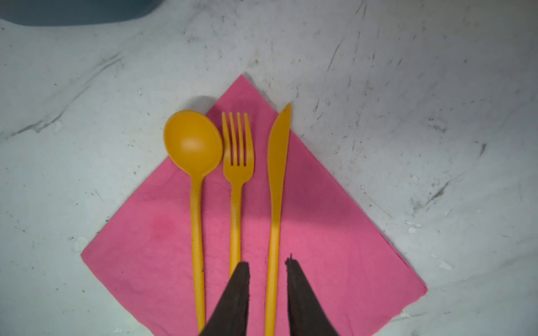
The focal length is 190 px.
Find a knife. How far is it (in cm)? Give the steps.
Position in the image: (278, 151)
Edge pixels: (264, 319), (281, 111)
Size in pixels = √((281 - 264)² + (319 - 111)²) = 209 px
True size ≈ 15.1 cm
Distance = focal length · true size / size in pixels = 190 · 15.1 / 209 = 13.7 cm
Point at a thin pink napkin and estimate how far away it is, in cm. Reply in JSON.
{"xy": [320, 247], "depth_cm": 14.3}
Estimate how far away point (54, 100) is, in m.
0.150
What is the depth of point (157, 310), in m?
0.160
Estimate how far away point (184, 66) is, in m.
0.138
